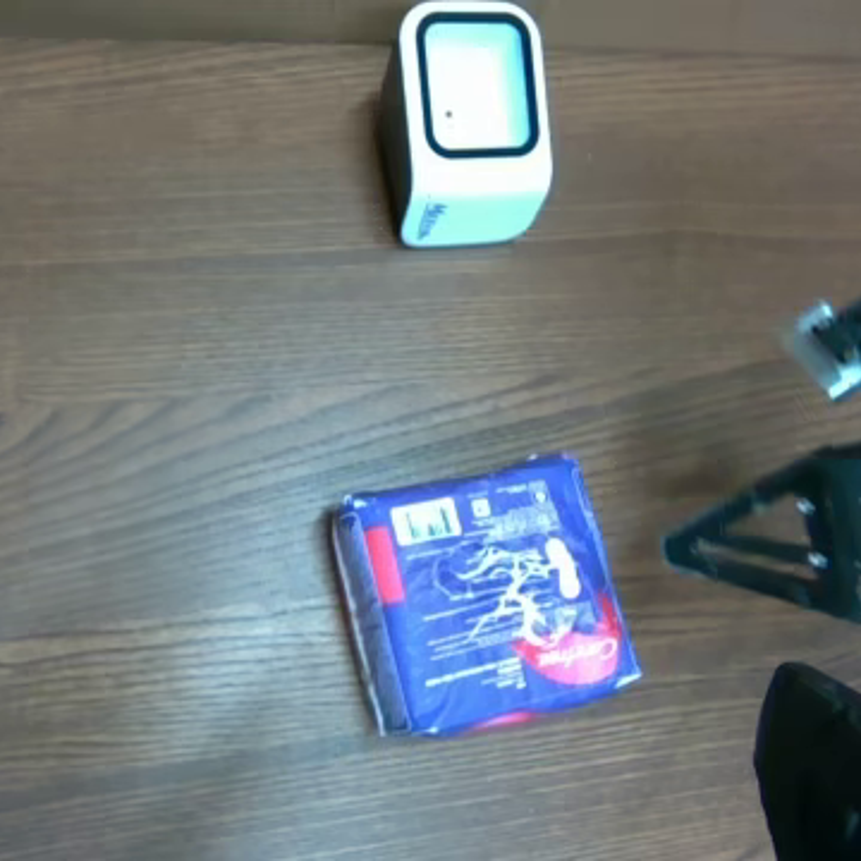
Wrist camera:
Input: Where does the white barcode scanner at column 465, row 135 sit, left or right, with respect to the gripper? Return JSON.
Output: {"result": "right"}
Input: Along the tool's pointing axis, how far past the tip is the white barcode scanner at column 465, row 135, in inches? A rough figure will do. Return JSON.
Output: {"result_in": 16}
